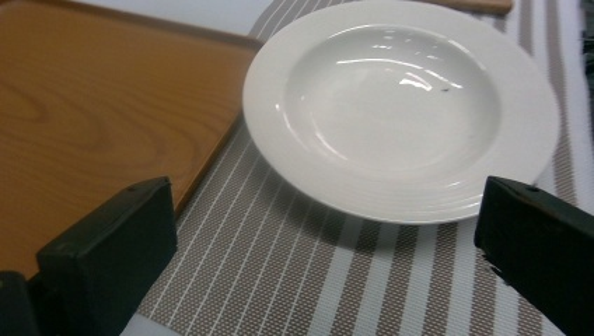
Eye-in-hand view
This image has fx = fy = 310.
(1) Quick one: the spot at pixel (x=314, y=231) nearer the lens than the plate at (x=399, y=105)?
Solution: Yes
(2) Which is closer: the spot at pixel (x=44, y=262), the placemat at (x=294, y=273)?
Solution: The spot at pixel (x=44, y=262)
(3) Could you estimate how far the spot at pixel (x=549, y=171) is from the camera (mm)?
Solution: 208 mm
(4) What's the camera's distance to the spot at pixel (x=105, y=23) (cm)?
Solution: 33.5 cm
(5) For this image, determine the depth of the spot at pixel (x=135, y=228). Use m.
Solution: 0.069 m
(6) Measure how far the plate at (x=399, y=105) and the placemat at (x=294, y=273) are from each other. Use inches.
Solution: 5.9 in
